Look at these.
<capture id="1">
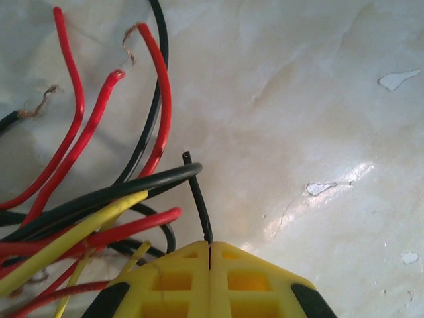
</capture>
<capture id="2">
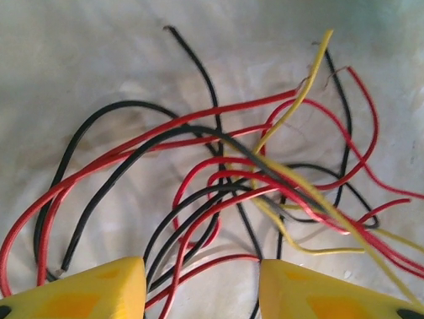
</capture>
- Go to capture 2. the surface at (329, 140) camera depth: 23.9 centimeters
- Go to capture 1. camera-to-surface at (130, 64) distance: 10.0 centimeters
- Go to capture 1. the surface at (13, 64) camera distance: 9.9 centimeters
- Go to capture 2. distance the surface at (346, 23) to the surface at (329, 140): 8.5 centimeters
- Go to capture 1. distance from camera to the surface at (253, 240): 11.3 centimeters
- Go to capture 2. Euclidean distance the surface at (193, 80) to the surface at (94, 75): 5.2 centimeters
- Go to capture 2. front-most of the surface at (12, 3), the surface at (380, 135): the surface at (12, 3)
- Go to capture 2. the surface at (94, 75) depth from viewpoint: 14.9 centimeters
